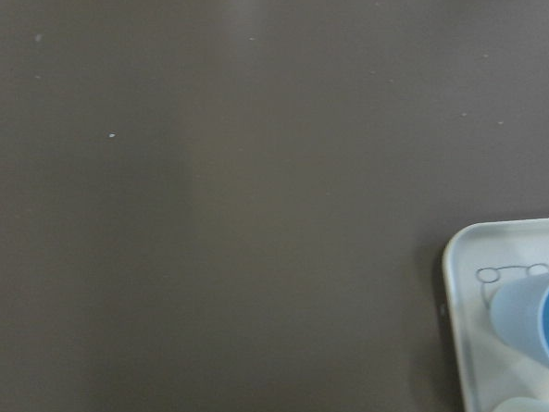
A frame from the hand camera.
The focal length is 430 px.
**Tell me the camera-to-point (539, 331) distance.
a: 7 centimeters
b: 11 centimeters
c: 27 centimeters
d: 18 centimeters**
c: 27 centimeters

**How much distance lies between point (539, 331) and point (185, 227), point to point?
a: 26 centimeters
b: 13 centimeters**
a: 26 centimeters

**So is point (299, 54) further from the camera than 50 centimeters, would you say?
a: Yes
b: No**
b: No

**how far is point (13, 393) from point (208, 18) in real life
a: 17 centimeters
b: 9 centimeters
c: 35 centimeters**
c: 35 centimeters

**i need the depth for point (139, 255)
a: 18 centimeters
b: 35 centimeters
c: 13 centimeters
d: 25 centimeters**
b: 35 centimeters

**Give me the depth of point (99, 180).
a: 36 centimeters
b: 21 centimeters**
a: 36 centimeters

